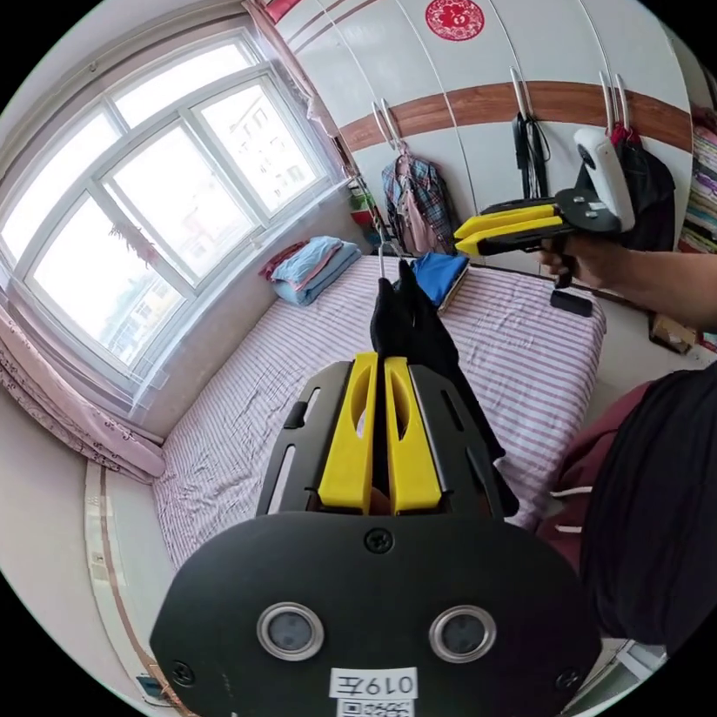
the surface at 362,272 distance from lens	1.77 meters
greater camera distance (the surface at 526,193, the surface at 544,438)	the surface at 526,193
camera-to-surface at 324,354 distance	1.45 meters
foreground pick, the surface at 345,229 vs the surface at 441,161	the surface at 441,161
